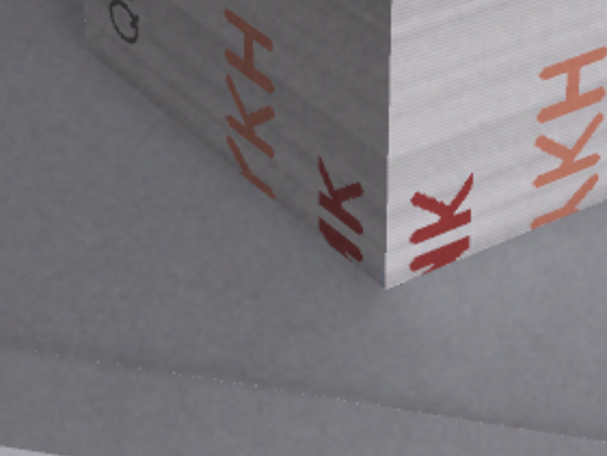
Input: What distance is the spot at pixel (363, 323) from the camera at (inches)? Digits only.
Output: 10.6
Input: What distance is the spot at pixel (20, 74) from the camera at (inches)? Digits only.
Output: 12.6
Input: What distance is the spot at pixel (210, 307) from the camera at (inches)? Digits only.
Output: 10.7
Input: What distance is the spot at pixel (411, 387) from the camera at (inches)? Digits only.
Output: 10.2
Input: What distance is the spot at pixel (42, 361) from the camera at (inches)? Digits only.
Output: 10.3
